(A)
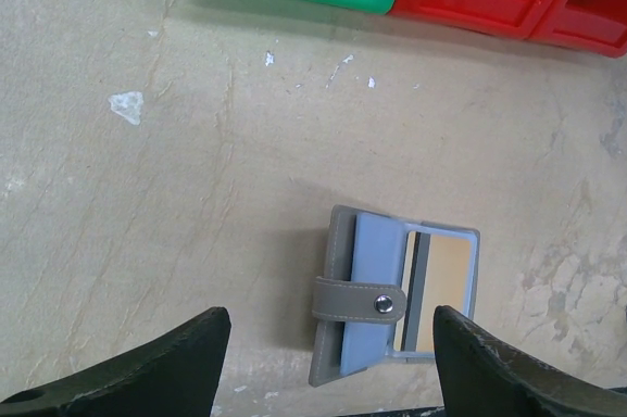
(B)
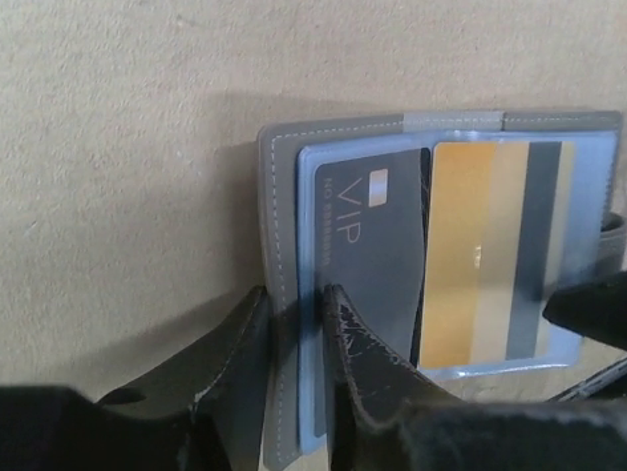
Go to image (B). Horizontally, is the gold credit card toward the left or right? right
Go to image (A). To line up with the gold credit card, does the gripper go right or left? right
